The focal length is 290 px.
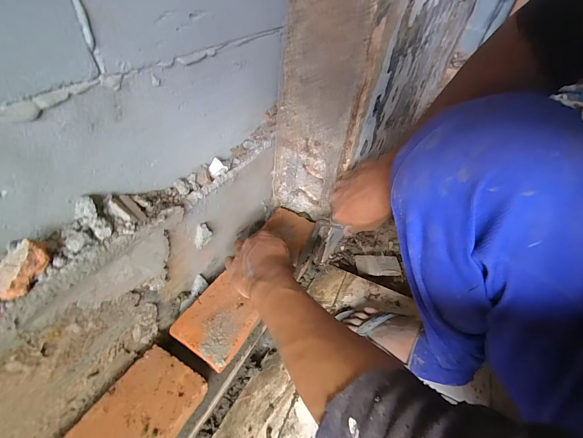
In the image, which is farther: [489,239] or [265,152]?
[265,152]

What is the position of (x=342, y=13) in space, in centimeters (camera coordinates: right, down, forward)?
(6.2, -25.0, 35.6)

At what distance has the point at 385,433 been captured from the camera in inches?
6.54

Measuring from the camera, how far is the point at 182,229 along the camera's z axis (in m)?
0.38

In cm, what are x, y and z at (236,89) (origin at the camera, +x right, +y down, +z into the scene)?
(-7.8, -18.2, 41.2)

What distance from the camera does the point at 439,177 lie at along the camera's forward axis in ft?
0.72

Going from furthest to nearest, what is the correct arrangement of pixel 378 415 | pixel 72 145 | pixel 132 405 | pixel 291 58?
1. pixel 291 58
2. pixel 132 405
3. pixel 72 145
4. pixel 378 415

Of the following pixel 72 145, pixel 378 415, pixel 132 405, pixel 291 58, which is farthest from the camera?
pixel 291 58

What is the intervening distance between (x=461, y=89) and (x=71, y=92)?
0.39m

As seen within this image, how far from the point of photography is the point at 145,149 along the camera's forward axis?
32.2 centimetres

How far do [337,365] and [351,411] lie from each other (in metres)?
0.03

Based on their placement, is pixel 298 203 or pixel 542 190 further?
pixel 298 203

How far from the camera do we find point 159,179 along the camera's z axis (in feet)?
1.17

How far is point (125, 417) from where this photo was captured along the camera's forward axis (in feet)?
1.07

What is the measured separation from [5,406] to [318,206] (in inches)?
18.47

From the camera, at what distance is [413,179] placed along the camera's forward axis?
0.24 meters

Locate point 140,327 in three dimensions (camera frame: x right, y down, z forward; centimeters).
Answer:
(-19.3, 13.9, 37.3)

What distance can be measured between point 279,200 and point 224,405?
1.208 ft

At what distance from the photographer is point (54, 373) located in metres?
0.29

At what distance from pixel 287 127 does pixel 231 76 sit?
4.99 inches

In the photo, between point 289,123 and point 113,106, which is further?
point 289,123

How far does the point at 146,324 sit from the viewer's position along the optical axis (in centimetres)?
37.9

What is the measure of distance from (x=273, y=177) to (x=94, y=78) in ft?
1.14
